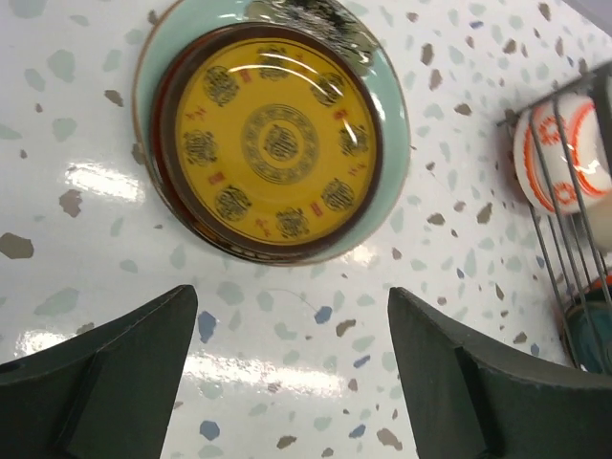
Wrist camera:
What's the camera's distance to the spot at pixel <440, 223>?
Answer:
13.1 in
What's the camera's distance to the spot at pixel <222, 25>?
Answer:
9.7 in
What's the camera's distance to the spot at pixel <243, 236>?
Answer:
9.3 in
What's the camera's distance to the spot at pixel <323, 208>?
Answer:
10.4 in
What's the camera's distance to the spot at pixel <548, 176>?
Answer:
12.3 in
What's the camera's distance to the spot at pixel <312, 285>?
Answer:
11.3 in
